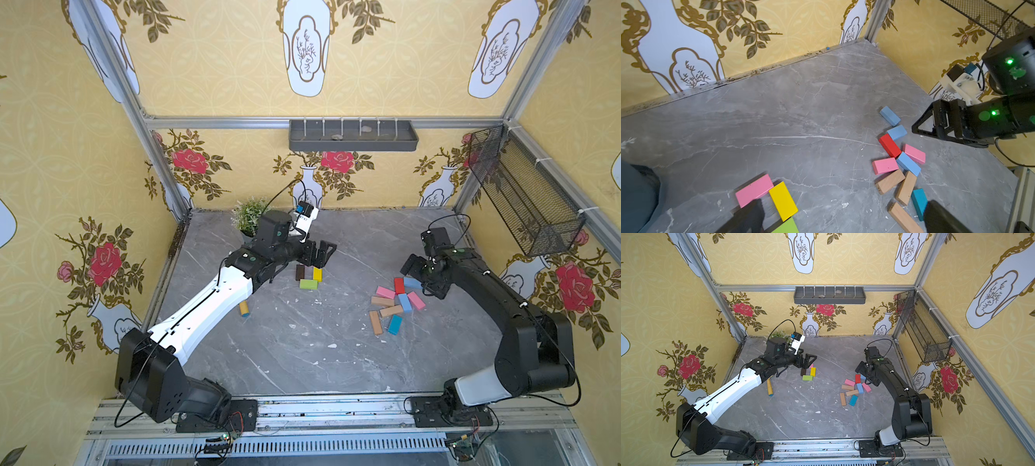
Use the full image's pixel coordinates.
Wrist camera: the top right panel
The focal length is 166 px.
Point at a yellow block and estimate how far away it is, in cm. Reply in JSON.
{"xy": [783, 201], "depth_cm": 31.0}
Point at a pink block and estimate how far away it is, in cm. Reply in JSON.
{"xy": [754, 190], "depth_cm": 30.8}
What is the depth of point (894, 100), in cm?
56.5
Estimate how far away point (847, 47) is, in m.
0.67
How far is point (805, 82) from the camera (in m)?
0.51
